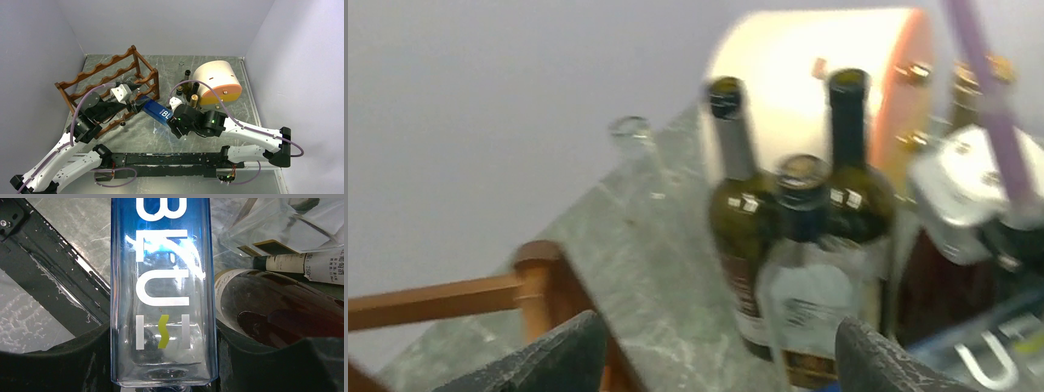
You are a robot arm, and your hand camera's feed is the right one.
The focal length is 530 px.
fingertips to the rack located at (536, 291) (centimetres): 18
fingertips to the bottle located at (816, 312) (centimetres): 22
